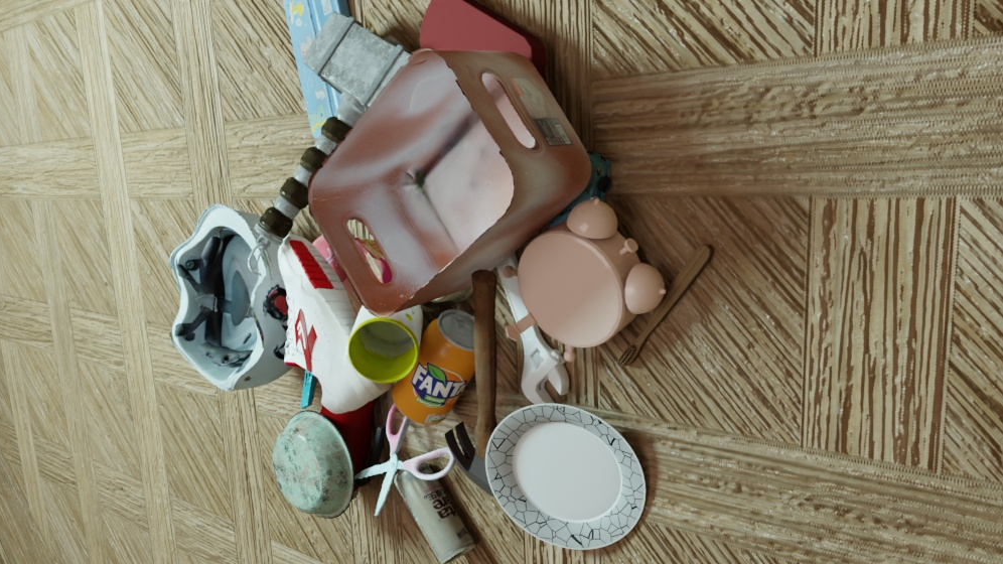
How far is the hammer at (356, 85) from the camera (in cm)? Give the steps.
Edges: (398, 45), (250, 267)
Physical size across the view ≈ 32.5 cm
Size in pixels = √((398 - 250)² + (267 - 45)²) = 267 px
Focal length ≈ 920 px
Depth = focal length · physical size / size in pixels = 920 · 32.5 / 267 = 112.0 cm
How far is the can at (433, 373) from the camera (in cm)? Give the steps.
Edges: (470, 314), (412, 421)
Physical size across the view ≈ 15.2 cm
Size in pixels = √((470 - 412)² + (421 - 314)²) = 122 px
Depth = focal length · physical size / size in pixels = 920 · 15.2 / 122 = 114.6 cm
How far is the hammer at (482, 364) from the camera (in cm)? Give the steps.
Edges: (482, 270), (468, 477)
Physical size across the view ≈ 24.2 cm
Size in pixels = √((482 - 468)² + (477 - 270)²) = 207 px
Depth = focal length · physical size / size in pixels = 920 · 24.2 / 207 = 107.6 cm
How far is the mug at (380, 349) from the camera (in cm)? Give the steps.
Edges: (394, 313), (394, 383)
Physical size across the view ≈ 8.3 cm
Size in pixels = 383 - 313 = 70 px
Depth = focal length · physical size / size in pixels = 920 · 8.3 / 70 = 109.1 cm
